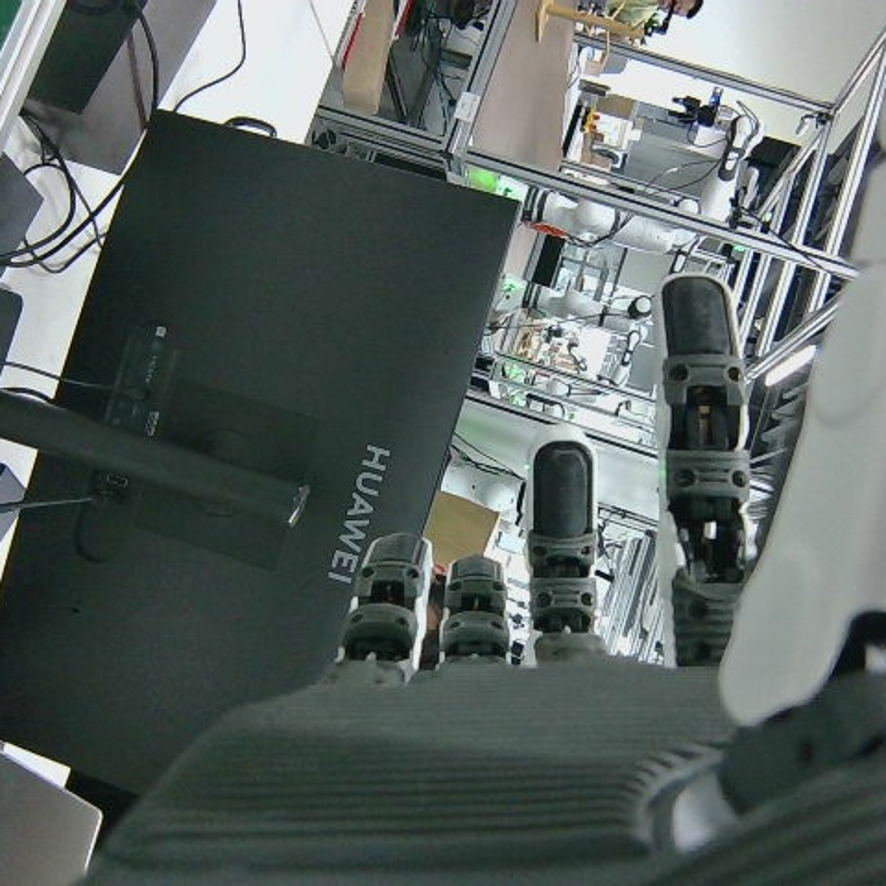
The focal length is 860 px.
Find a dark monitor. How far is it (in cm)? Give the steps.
Position in the image: (290, 296)
Edge pixels: (141, 791), (333, 155)
Size in pixels = √((333 - 141)² + (791 - 155)²) = 664 px
Actual size ≈ 51.6 cm
Distance from the camera = focal length × actual size / size in pixels = 860 × 51.6 / 664 = 66.8 cm
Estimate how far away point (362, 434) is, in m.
0.65
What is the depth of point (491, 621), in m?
0.22
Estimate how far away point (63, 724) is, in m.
0.67
